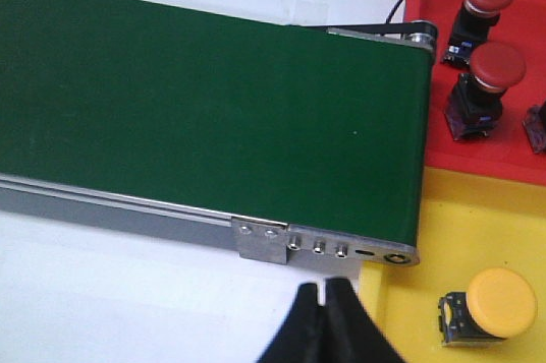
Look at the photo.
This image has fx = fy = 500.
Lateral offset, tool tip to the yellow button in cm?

Estimate: 9.3 cm to the right.

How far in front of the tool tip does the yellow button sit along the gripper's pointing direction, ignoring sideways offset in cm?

The yellow button: 13.5 cm.

